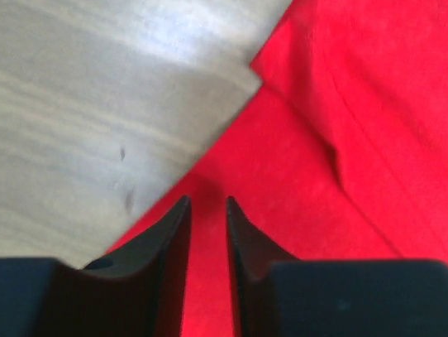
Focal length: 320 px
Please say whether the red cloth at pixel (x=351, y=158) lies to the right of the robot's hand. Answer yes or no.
Yes
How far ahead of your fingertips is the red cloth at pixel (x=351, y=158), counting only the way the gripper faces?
0.9 inches
